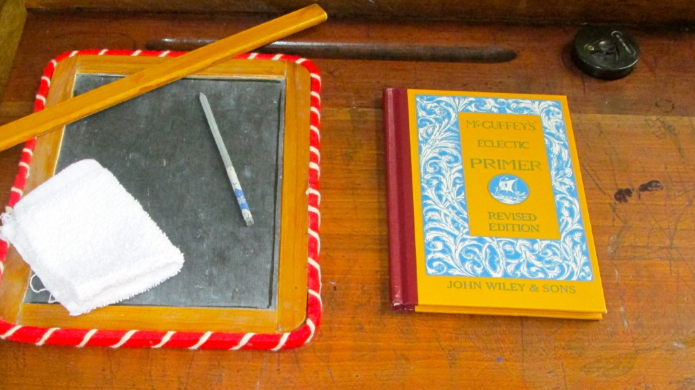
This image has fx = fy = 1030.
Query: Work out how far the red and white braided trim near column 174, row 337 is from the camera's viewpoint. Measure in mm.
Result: 620 mm.
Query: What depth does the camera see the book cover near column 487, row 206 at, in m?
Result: 0.670 m.
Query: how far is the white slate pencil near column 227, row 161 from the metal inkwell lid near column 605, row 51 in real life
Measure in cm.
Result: 29.2 cm.
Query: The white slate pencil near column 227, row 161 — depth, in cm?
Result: 68.3 cm.
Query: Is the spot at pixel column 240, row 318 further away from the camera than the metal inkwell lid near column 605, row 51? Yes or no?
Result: No.
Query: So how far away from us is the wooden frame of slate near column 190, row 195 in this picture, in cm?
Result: 67.6 cm.
